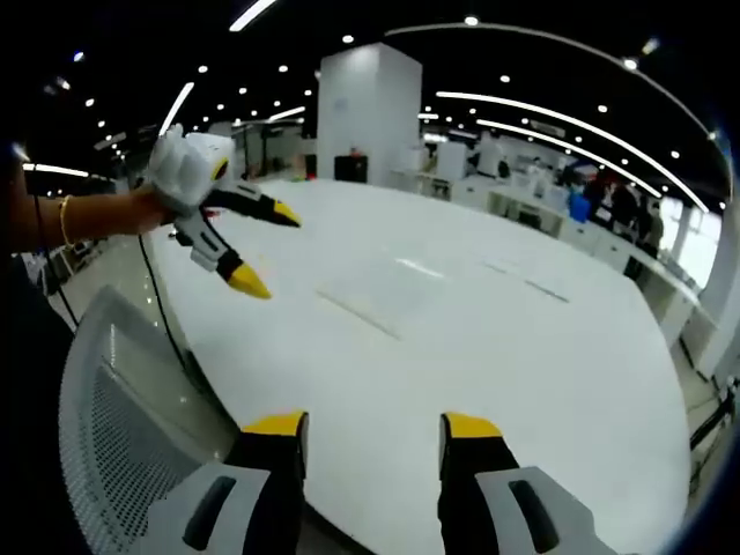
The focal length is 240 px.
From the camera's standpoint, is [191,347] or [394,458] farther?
[191,347]

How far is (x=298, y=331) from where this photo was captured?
31.8cm

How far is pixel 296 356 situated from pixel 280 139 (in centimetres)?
483.6

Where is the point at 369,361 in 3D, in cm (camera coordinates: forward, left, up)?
(28.5, 0.2, -8.1)

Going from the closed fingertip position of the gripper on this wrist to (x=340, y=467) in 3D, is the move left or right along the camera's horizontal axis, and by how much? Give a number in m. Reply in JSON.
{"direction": "left", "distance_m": 0.038}

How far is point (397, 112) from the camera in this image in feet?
6.91

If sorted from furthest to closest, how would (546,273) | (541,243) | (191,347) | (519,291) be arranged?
(541,243) > (546,273) > (519,291) > (191,347)

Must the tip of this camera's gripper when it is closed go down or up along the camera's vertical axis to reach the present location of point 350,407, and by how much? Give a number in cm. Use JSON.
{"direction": "down", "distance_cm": 6.2}

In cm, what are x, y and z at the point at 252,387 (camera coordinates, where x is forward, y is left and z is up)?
(23.5, 13.2, -10.5)

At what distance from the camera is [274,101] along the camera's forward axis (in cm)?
333.5

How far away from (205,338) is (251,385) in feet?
0.38

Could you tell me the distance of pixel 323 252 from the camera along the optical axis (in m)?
0.52

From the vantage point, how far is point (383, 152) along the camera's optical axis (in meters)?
2.26

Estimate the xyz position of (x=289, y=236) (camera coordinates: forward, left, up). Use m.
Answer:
(0.584, 0.206, 0.144)

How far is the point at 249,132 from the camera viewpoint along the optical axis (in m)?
3.55

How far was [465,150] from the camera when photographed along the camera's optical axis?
1894 mm

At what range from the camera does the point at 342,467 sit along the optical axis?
17.7 centimetres

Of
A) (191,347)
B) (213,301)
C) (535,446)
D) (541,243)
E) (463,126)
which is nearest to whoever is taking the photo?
(535,446)

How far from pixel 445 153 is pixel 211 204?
233.4 cm

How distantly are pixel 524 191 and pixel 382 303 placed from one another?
7.422 feet

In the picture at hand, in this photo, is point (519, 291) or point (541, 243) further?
point (541, 243)

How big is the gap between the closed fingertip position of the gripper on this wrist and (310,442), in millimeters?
128

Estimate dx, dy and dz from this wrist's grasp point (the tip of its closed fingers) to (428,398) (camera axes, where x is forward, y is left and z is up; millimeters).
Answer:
(117, -51, -59)

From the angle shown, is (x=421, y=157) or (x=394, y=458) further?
(x=421, y=157)

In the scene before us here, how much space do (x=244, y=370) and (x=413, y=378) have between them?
0.20m

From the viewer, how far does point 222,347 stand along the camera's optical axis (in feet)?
0.91

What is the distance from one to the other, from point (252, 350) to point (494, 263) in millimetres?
548
